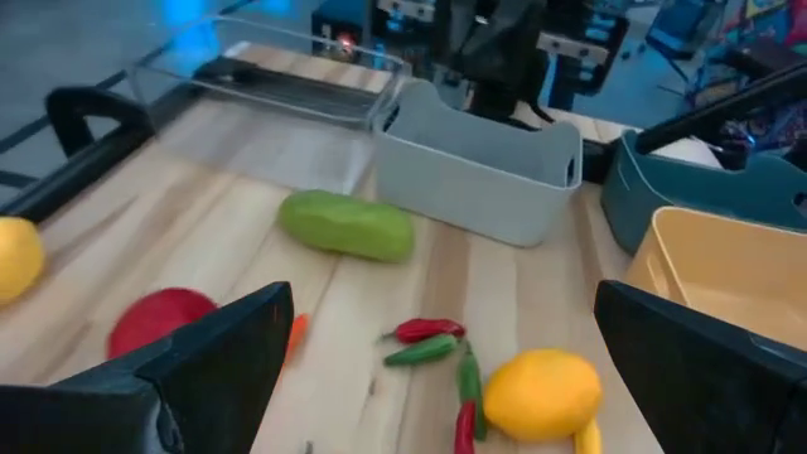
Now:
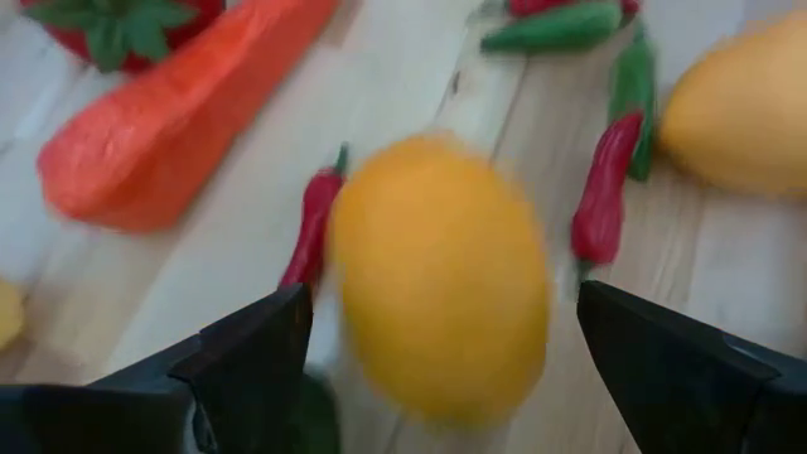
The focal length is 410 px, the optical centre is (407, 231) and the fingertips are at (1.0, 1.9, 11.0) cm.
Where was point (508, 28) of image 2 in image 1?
[400, 352]
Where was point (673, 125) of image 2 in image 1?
[489, 409]
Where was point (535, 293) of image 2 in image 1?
out of view
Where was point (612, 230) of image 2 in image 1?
out of view
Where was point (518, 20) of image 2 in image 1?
[405, 347]
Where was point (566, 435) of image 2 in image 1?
out of view
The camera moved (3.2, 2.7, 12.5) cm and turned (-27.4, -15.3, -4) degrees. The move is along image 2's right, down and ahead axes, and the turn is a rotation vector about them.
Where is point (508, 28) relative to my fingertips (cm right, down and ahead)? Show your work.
Same point in image 1: (400, 352)
Lens distortion: small
Without the rotation = (400, 352) rotated by (27.4, 15.3, 4) degrees = (511, 154)
Disparity in y = 154 − 28 = 126 px
Pixels from centre = 154 − 231 = -77 px
Depth = (focal length × move down − pixels from centre × move ahead) / disparity = (410 × 2.7 − (-77) × 12.5) / 126 = (1107 − (-962.5)) / 126 = 2069.5 / 126 = 16.4 cm
Right of the camera = (x − centre x) × depth / focal length = (508 − 407) × 16.4 / 410 = 4.0 cm
Down from the camera = (y − centre y) × depth / focal length = (28 − 231) × 16.4 / 410 = -8.1 cm
Offset = (right, down, depth) − fingertips = (4.0, -8.1, 16.4) − (1.0, 1.9, 11.0) = (3.0, -10.0, 5.4) cm
Is that point where the fingertips would close? no
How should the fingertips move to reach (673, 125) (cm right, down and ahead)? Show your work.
Same point in image 1: (489, 409)
Lens distortion: small
Without the rotation = (489, 409) rotated by (27.4, 15.3, 4) degrees = (595, 217)
Disparity in y = 217 − 125 = 92 px
Pixels from centre = 217 − 231 = -14 px
Depth = (focal length × move down − pixels from centre × move ahead) / disparity = (410 × 2.7 − (-14) × 12.5) / 92 = (1107 − (-175)) / 92 = 1282 / 92 = 13.9 cm
Right of the camera = (x − centre x) × depth / focal length = (673 − 407) × 13.9 / 410 = 9.0 cm
Down from the camera = (y − centre y) × depth / focal length = (125 − 231) × 13.9 / 410 = -3.6 cm
Offset = (right, down, depth) − fingertips = (9.0, -3.6, 13.9) − (1.0, 1.9, 11.0) = (8.0, -5.5, 2.9) cm
Is that point where the fingertips would close? no
